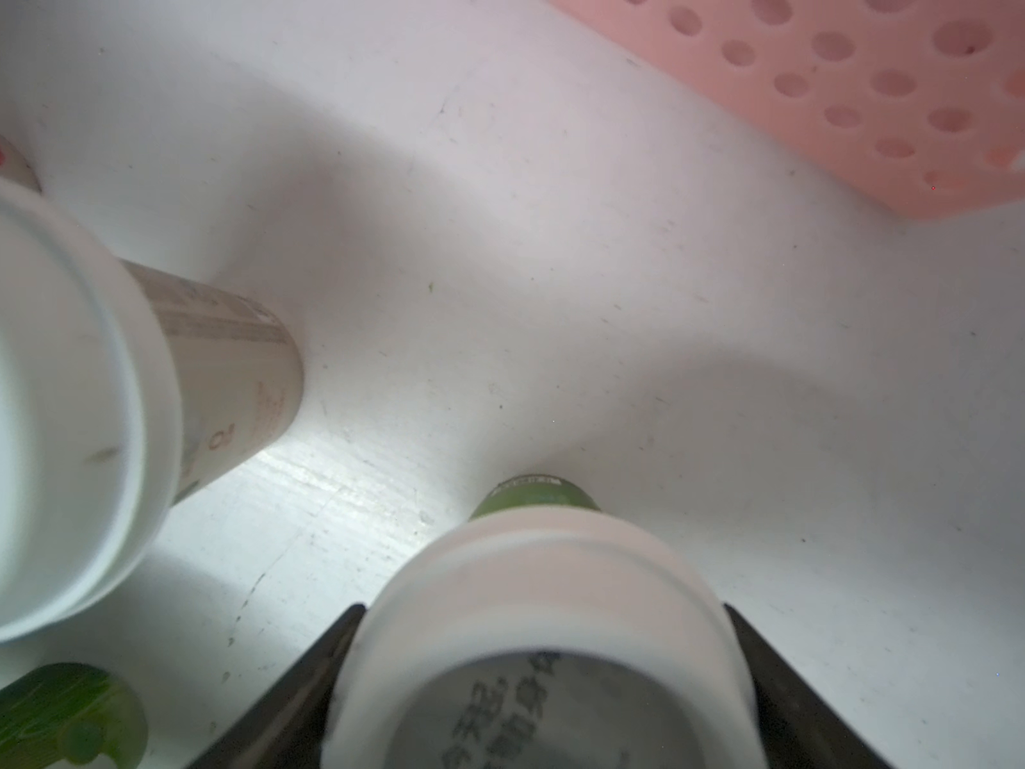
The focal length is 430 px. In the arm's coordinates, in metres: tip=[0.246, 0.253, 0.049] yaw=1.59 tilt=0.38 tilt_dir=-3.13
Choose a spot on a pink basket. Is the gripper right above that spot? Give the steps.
Pink basket: pixel (961, 105)
Where the gripper would land: (533, 538)
Offset right in the picture ≈ 0.079 m
Offset up in the picture ≈ 0.100 m
Picture right, in the arm's axes = (cos(yaw), sin(yaw)) = (cos(1.59), sin(1.59)) = (-0.019, 1.000)
Picture up, in the arm's axes = (-sin(yaw), cos(yaw)) = (-1.000, -0.019)
Move = offset right · picture right + offset up · picture up = 0.079 · (-0.019, 1.000) + 0.100 · (-1.000, -0.019) = (-0.102, 0.077) m
Target = tip + move = (0.246, 0.253) + (-0.102, 0.077) = (0.144, 0.330) m
Length of the move = √((-0.102)² + 0.077²) = 0.128 m
Lined up (within 0.02 m)? 0.128 ≥ 0.02, so no
